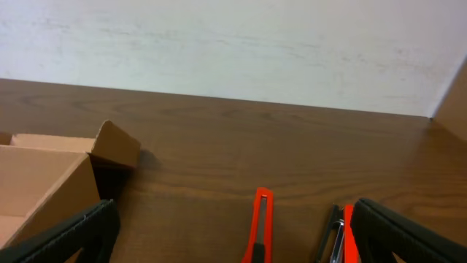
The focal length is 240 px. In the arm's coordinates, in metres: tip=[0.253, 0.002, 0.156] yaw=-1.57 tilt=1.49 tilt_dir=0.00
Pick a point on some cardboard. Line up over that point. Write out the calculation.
Cardboard: pixel (44, 183)
Going straight down, the gripper lands: below the picture
Offset right in the picture ≈ -0.194 m
Offset up in the picture ≈ 0.125 m
Picture right, in the arm's axes = (cos(yaw), sin(yaw)) = (cos(-1.57), sin(-1.57)) = (0.001, -1.000)
Picture up, in the arm's axes = (-sin(yaw), cos(yaw)) = (1.000, 0.001)
Move = offset right * picture right + offset up * picture up = -0.194 * (0.001, -1.000) + 0.125 * (1.000, 0.001) = (0.125, 0.194) m
New position = tip + move = (0.253, 0.002) + (0.125, 0.194) = (0.378, 0.196) m
Length of the move = sqrt(0.125^2 + 0.194^2) = 0.231 m
Already lined up (within 0.02 m)? 0.231 >= 0.02, so no
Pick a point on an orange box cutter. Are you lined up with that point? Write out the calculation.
Orange box cutter: pixel (260, 238)
Going straight down, the gripper lands: below the picture
Offset right in the picture ≈ 0.044 m
Offset up in the picture ≈ 0.114 m
Picture right, in the arm's axes = (cos(yaw), sin(yaw)) = (cos(-1.57), sin(-1.57)) = (0.001, -1.000)
Picture up, in the arm's axes = (-sin(yaw), cos(yaw)) = (1.000, 0.001)
Move = offset right * picture right + offset up * picture up = 0.044 * (0.001, -1.000) + 0.114 * (1.000, 0.001) = (0.114, -0.044) m
New position = tip + move = (0.253, 0.002) + (0.114, -0.044) = (0.367, -0.042) m
Length of the move = sqrt(0.114^2 + (-0.044)^2) = 0.122 m
Lined up (within 0.02 m)? 0.122 >= 0.02, so no
